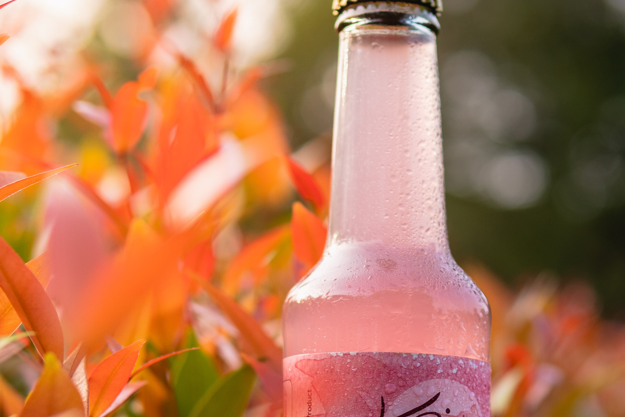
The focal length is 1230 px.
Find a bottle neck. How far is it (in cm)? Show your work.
Position in the image: (388, 139)
Opposite edges: (383, 21), (393, 247)
Size in pixels = √((393 - 383)² + (247 - 21)²) = 226 px
True size ≈ 6.9 cm
Depth = focal length × true size / size in pixels = 1230 × 6.9 / 226 = 37.6 cm
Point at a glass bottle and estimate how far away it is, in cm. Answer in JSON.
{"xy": [389, 402], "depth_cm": 32.4}
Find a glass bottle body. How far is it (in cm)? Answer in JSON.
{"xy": [392, 283], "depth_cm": 35.6}
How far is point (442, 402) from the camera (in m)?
0.328
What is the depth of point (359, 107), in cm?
38.0
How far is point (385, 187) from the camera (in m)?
0.377
